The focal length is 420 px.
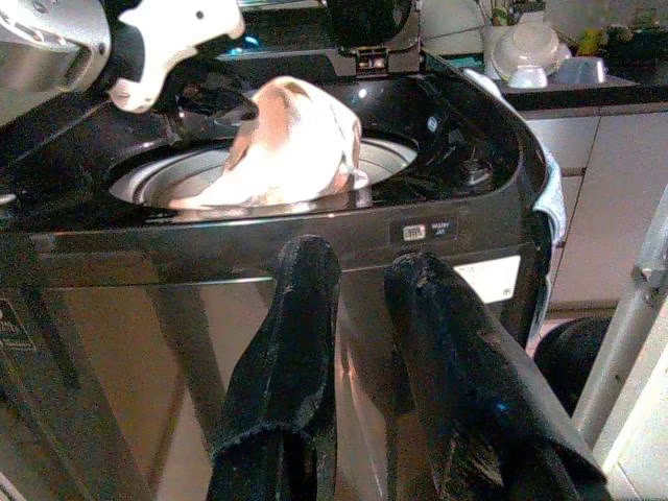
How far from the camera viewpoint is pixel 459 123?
46.8 cm

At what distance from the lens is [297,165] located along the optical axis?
400mm

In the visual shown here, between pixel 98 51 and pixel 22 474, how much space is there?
1.724ft

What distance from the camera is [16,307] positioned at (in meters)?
0.378

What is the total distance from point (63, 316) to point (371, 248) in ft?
0.935

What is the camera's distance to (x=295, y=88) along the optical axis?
406mm

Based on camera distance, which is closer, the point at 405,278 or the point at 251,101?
the point at 405,278

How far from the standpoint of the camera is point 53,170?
462 millimetres

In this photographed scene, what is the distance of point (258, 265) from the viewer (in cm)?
35.2

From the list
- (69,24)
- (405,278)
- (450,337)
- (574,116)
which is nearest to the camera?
(450,337)

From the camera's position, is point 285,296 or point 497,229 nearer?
point 285,296

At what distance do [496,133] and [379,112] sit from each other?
295 mm

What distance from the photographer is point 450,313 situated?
2.79 inches

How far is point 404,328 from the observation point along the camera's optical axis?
8.6 centimetres

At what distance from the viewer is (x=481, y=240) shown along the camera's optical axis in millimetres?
338

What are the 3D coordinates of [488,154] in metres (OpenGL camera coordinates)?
(0.138, 0.079, -0.376)

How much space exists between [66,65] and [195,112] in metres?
0.129

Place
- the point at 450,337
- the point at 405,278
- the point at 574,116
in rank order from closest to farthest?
the point at 450,337 → the point at 405,278 → the point at 574,116

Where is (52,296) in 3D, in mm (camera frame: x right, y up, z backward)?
(-247, -47, -371)

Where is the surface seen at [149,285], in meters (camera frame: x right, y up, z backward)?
(-0.158, -0.036, -0.363)

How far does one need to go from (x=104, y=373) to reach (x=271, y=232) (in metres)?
0.240

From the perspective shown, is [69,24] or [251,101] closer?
[69,24]

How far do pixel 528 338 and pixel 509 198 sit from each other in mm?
168
